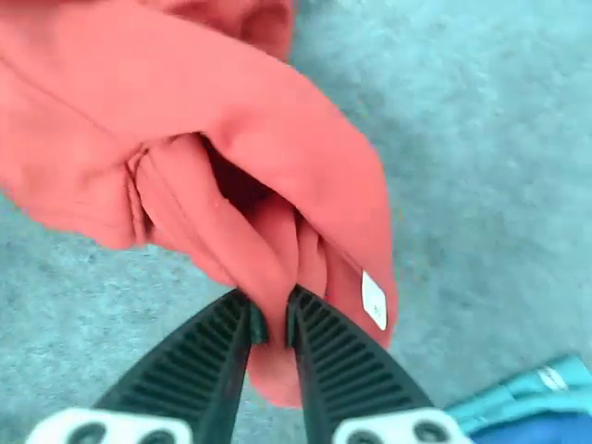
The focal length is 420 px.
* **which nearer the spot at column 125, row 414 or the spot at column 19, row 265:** The spot at column 125, row 414
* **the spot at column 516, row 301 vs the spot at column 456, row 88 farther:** The spot at column 516, row 301
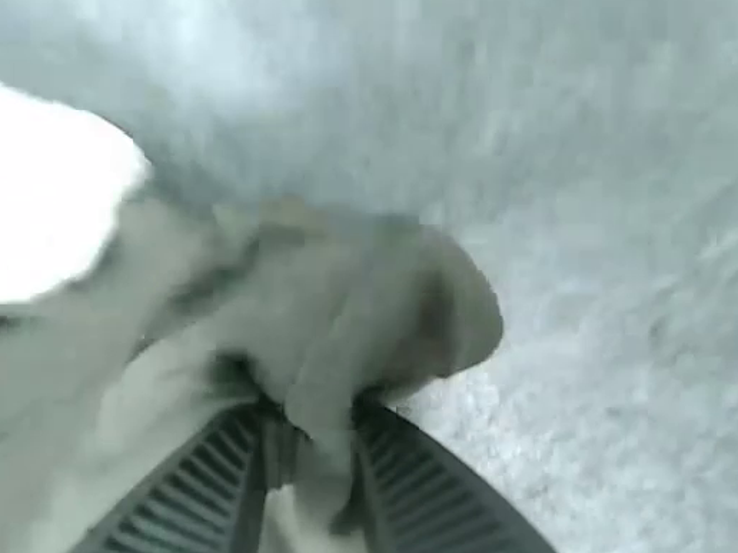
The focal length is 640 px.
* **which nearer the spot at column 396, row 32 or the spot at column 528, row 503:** The spot at column 396, row 32
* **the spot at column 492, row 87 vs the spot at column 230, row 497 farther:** The spot at column 492, row 87
